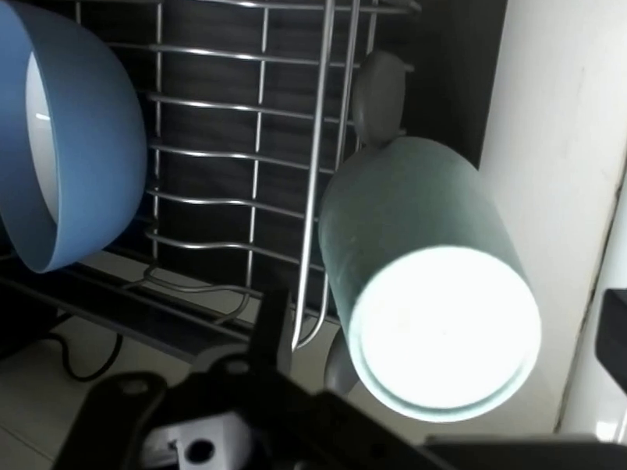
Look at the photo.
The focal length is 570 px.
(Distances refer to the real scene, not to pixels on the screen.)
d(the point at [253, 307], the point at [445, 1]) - 239 millimetres
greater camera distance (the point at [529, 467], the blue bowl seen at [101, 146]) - The blue bowl seen at [101, 146]
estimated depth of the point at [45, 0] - 467 millimetres
